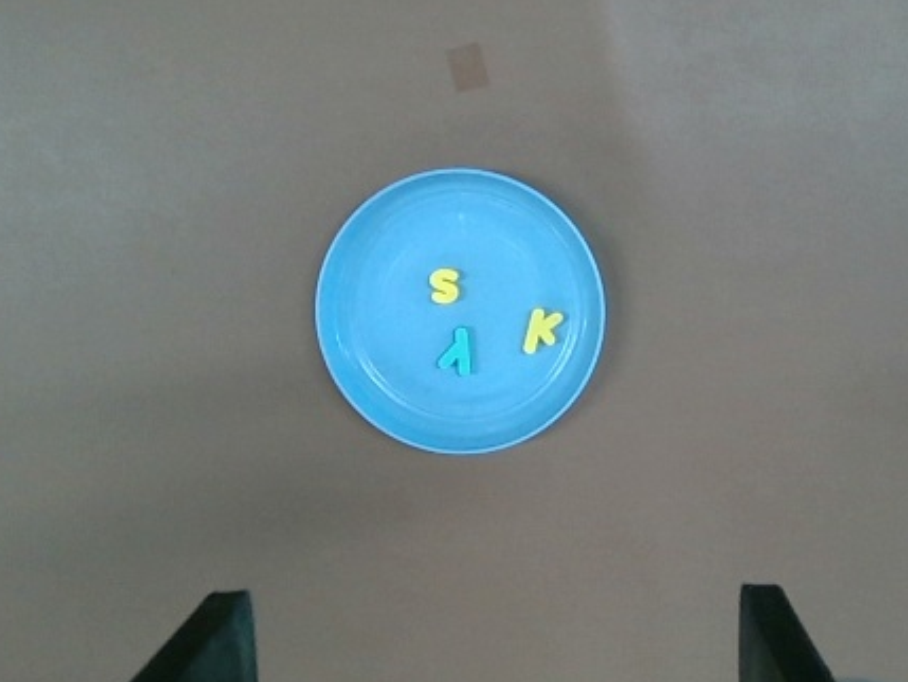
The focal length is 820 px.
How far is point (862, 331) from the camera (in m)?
0.594
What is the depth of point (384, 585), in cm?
61.1
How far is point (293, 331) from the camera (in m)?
0.586
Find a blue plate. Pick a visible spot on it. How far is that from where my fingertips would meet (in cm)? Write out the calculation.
Where the fingertips would meet: at (501, 603), depth ~ 16.4 cm
Blue plate: at (430, 367), depth ~ 58.6 cm
Forward = object depth - fingertip depth = 58.6 - 16.4 = 42.2 cm
Right of the fingertips ~ -7.7 cm
Down from the fingertips ~ -0.9 cm
Total distance = sqrt(forward**2 + right**2 + down**2) = sqrt(42.2**2 + (-7.7)**2 + (-0.9)**2) = 42.9 cm
